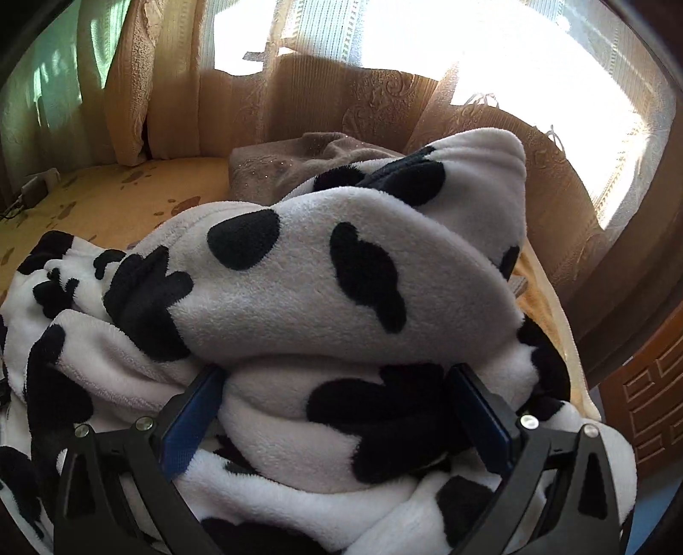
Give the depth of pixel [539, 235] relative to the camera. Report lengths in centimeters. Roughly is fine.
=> about 33 centimeters
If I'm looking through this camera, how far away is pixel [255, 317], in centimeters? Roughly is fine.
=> about 8 centimeters
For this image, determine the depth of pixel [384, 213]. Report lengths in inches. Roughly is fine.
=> about 3 inches
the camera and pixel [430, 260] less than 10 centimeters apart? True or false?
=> true
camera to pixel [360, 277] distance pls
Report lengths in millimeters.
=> about 80 millimeters
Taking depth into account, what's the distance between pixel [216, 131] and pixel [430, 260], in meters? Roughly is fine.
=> about 0.38 meters
